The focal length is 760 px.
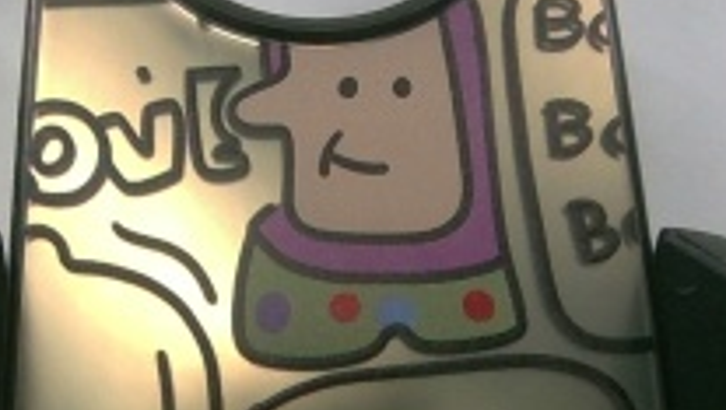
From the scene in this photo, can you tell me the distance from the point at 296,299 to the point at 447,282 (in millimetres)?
16

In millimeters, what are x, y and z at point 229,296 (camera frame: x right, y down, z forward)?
(-14, 10, 80)

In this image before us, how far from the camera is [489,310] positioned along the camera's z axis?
8.1 cm

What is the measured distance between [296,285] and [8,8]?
20.1 centimetres

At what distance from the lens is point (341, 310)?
80 mm

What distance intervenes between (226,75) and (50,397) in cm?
4.2

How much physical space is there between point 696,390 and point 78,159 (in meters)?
0.07

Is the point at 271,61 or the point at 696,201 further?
the point at 696,201

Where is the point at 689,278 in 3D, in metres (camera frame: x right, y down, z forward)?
(0.035, 0.008, 0.086)

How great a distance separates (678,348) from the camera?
0.09 metres

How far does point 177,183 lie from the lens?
8.4 cm

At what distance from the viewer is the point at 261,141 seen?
0.09 meters

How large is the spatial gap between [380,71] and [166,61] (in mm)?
25

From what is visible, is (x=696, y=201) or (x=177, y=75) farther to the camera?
(x=696, y=201)

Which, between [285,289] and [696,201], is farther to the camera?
[696,201]

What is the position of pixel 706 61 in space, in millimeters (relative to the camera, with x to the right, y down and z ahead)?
(63, -26, 153)

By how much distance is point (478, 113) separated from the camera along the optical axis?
88mm

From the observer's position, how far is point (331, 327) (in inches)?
3.14

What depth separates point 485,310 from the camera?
8.1 cm

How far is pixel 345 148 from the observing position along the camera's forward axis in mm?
86
